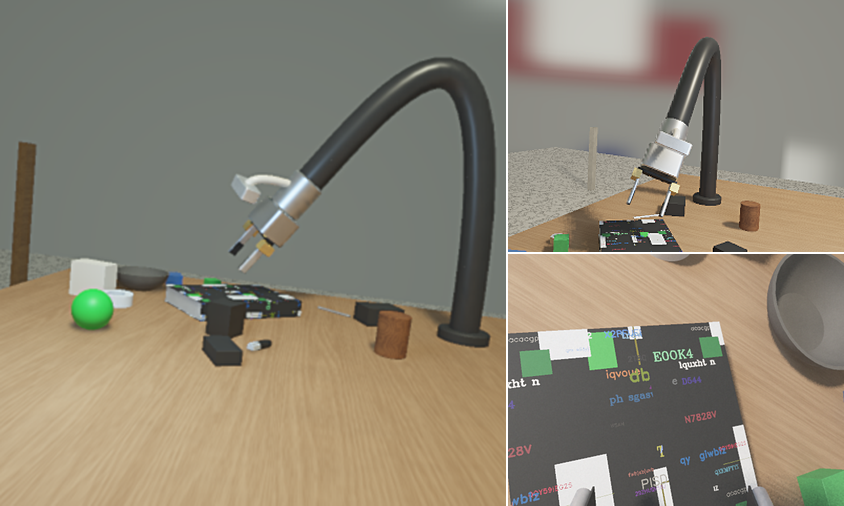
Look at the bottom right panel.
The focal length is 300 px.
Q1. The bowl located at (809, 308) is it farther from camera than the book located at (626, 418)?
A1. Yes.

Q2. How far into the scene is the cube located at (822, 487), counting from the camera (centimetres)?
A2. 23

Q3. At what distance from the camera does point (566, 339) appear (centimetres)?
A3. 18

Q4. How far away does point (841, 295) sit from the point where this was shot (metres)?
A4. 0.29

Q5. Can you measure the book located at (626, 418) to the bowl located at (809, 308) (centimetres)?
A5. 22

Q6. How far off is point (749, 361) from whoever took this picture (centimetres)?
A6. 26

